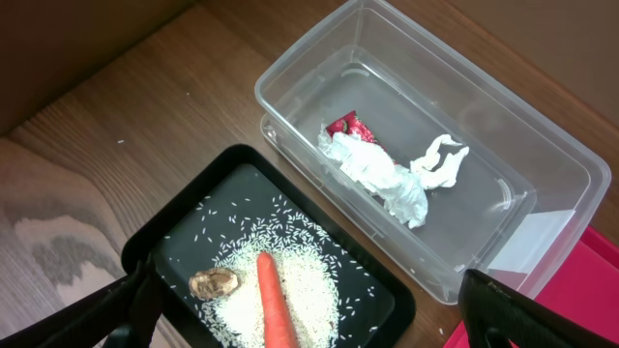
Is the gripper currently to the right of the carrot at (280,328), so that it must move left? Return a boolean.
True
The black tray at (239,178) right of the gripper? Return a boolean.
False
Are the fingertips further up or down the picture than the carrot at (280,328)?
Up
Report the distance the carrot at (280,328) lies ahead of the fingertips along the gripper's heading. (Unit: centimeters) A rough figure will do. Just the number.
14
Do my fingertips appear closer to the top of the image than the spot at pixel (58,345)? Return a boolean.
True
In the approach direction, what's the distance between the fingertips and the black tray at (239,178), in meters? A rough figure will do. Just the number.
0.28
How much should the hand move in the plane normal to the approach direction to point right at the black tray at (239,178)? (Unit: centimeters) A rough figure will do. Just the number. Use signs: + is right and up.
(-9, -10)
